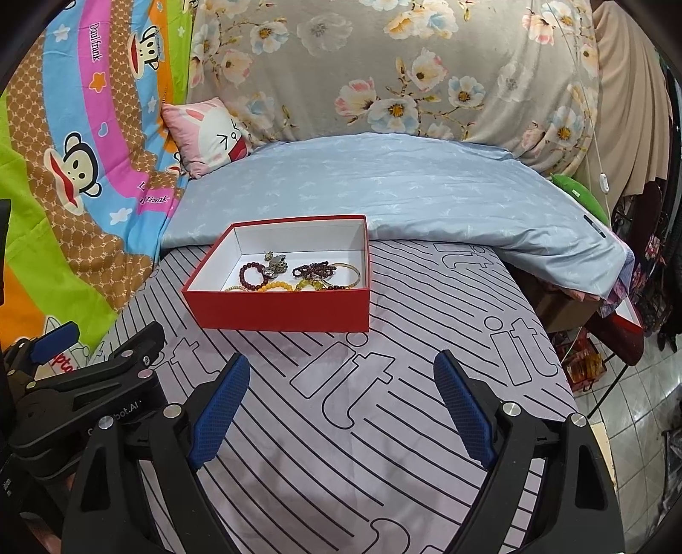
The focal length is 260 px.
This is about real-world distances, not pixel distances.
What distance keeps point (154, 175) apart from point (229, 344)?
2.281 feet

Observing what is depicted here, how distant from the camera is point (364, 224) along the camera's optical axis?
1.347 ft

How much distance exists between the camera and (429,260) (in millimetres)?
406

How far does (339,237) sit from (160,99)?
2.908 feet

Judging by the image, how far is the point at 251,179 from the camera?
70.7cm

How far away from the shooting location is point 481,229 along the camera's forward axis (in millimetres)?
431

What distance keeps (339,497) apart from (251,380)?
15.2 cm

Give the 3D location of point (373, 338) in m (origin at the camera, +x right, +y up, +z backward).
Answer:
(0.035, -0.059, -0.298)

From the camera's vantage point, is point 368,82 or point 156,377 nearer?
point 156,377

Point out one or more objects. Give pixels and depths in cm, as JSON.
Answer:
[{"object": "striped bed sheet", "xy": [341, 447], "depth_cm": 20.5}, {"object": "box", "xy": [281, 308], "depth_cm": 28.5}, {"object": "floral cloth", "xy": [383, 64], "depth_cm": 76.6}, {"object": "blue quilt", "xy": [405, 187], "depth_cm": 58.6}]

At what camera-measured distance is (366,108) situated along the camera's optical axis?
0.94 meters

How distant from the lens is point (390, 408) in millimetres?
230

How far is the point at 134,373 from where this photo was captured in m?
0.08

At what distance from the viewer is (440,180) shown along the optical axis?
0.64 m

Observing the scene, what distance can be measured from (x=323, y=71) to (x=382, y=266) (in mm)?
950

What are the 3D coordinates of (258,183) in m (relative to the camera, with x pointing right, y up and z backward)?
(-0.229, 0.284, -0.663)

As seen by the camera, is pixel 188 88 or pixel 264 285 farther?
pixel 188 88

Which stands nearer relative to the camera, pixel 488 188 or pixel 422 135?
pixel 488 188
